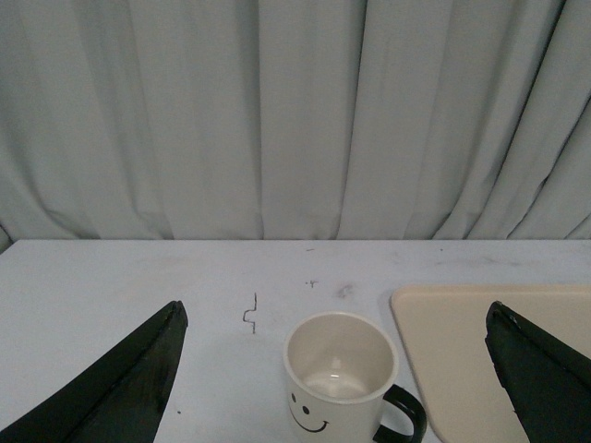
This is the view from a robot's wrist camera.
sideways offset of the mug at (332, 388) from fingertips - Right by 3 cm
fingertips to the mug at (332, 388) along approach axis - 16 cm
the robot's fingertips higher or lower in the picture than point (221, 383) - Higher
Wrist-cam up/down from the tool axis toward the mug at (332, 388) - Down
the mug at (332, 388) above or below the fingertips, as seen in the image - Below
